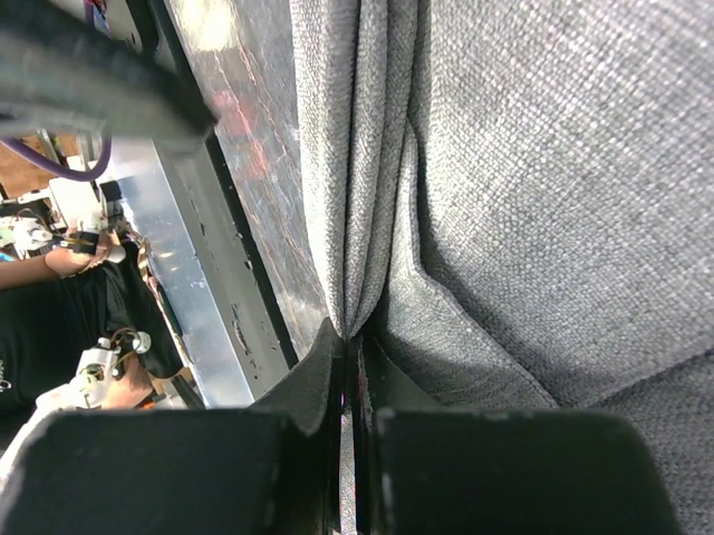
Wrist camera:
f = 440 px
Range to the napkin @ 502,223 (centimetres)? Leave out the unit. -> 8.4
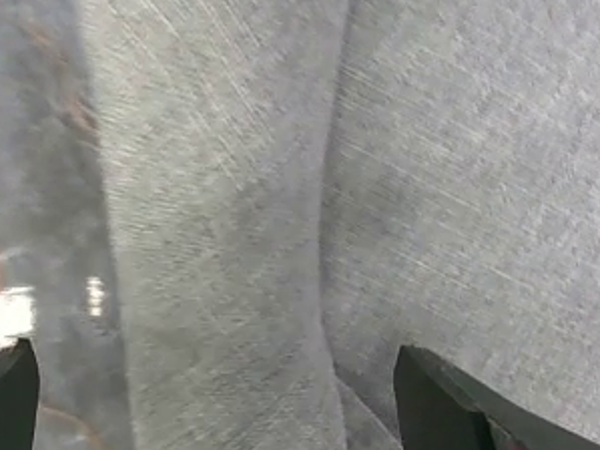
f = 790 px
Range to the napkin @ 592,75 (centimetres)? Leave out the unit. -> 18.8
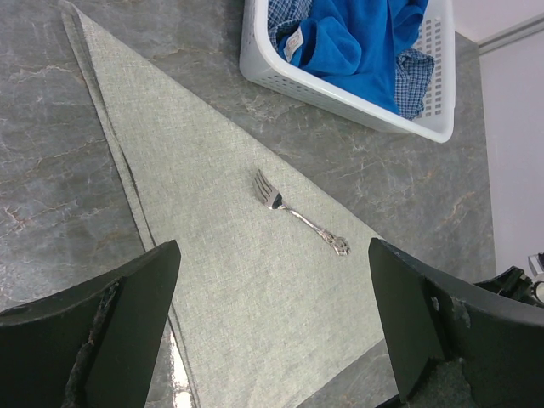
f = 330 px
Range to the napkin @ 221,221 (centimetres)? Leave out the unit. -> 37.6
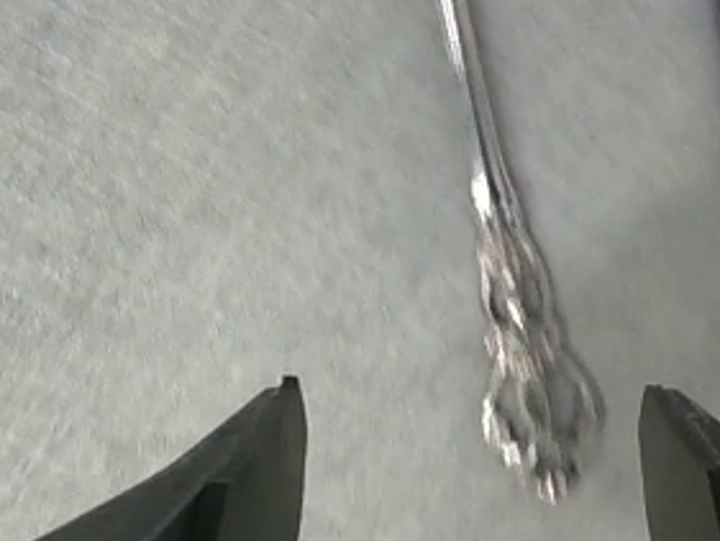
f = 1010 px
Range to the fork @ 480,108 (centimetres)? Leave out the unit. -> 20.5
